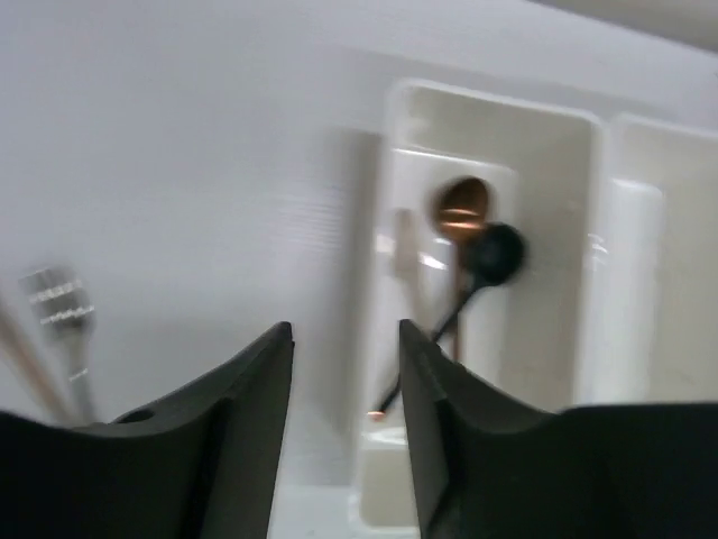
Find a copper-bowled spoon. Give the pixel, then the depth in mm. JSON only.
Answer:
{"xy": [460, 207], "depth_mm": 330}

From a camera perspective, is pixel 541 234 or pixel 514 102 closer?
pixel 514 102

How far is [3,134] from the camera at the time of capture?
296mm

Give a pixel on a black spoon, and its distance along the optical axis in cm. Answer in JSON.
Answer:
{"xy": [494, 253], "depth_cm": 32.9}

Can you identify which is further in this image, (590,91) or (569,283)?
(590,91)

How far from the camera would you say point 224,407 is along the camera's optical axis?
7.8 centimetres

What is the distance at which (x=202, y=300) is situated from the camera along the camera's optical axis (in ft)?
1.05

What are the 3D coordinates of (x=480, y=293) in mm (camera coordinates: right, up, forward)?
(96, -17, 356)

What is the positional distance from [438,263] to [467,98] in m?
0.13

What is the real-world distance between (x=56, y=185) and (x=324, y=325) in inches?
8.29

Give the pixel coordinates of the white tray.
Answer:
[494, 94]

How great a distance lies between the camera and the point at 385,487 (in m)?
0.30

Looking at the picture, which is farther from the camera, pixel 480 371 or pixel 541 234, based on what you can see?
pixel 480 371

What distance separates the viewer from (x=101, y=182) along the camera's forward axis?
0.31 metres

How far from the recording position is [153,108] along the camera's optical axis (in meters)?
0.31

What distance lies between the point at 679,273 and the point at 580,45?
0.21 metres

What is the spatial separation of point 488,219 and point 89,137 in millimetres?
295

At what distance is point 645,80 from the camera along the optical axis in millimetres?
389

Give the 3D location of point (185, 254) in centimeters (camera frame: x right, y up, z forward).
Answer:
(-12.6, 1.3, 31.8)

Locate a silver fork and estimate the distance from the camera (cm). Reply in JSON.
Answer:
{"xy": [56, 297], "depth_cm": 30.3}

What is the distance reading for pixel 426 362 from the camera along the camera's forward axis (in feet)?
0.34
